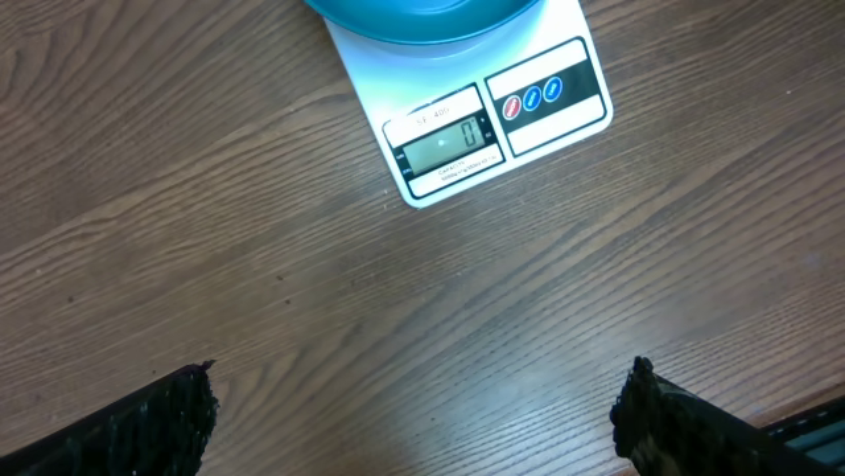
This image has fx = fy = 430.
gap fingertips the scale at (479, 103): 9 inches
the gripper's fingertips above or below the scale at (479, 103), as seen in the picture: below
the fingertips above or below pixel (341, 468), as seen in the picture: above
